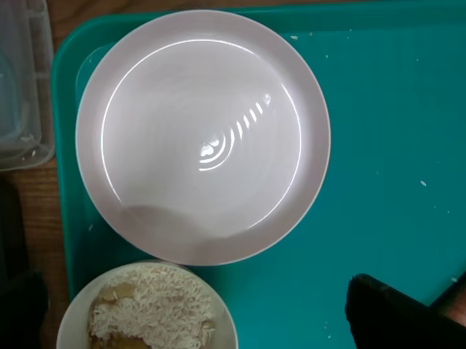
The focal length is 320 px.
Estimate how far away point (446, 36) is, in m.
0.258
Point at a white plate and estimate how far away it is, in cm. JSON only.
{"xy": [204, 131], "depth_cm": 24.8}
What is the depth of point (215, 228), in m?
0.249
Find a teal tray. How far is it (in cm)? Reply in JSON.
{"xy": [412, 74], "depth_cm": 25.8}
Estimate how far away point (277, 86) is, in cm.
24.5
